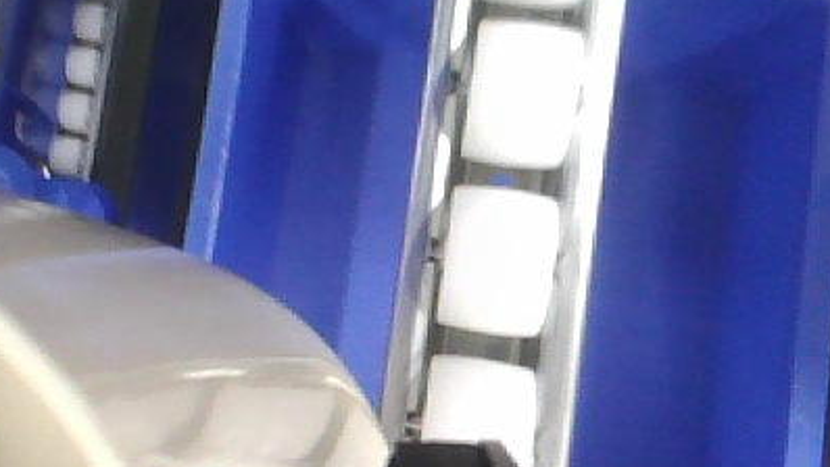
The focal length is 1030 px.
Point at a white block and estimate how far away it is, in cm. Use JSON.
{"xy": [501, 242], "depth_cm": 22.6}
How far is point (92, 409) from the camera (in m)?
0.076
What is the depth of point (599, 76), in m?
0.234
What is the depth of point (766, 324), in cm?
58.5
